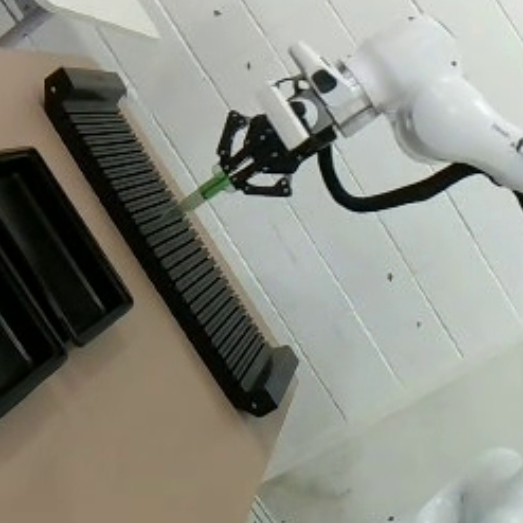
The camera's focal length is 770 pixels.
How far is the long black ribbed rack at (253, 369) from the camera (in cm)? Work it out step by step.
Real span ≈ 47.3 cm
Opposite edges: (65, 68), (277, 404)
Apparent span = √((277 - 65)² + (404 - 68)²) = 397 px
Depth = focal length × real span / apparent span = 770 × 47.3 / 397 = 91.7 cm
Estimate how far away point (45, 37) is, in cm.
200.9
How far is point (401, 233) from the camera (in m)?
1.970
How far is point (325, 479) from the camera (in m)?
2.131
